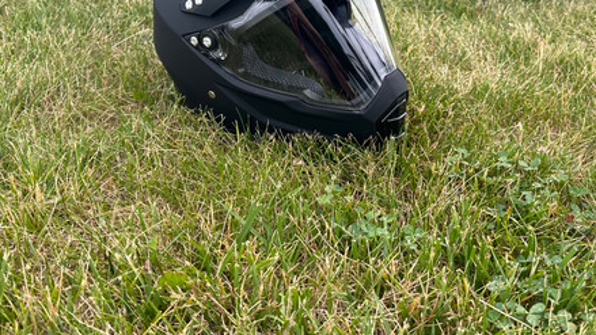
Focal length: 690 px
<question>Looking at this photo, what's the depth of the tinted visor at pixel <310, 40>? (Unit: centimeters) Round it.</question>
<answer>From where the picture was taken, the tinted visor at pixel <310, 40> is about 77 cm away.</answer>
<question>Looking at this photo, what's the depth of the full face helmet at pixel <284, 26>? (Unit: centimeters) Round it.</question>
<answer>From where the picture was taken, the full face helmet at pixel <284, 26> is about 77 cm away.</answer>
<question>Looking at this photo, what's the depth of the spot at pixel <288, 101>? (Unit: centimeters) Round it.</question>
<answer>From where the picture was taken, the spot at pixel <288, 101> is about 80 cm away.</answer>
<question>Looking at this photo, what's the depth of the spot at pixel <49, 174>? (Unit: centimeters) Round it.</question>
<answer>From where the picture was taken, the spot at pixel <49, 174> is about 77 cm away.</answer>
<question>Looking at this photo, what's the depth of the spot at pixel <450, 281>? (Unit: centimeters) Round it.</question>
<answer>From where the picture was taken, the spot at pixel <450, 281> is about 65 cm away.</answer>
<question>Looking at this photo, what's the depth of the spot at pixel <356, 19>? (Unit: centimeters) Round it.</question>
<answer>From where the picture was taken, the spot at pixel <356, 19> is about 80 cm away.</answer>
